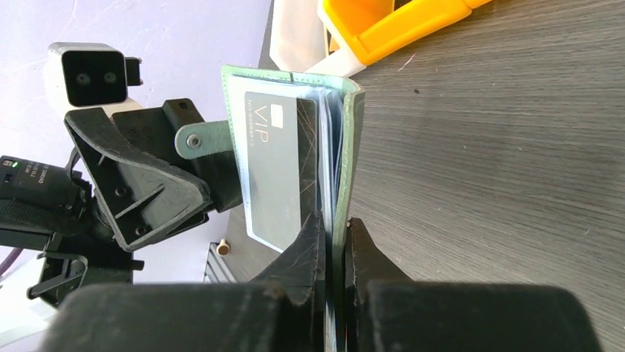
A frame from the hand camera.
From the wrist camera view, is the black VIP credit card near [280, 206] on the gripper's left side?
yes
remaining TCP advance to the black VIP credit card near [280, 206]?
approx. 1.3 centimeters
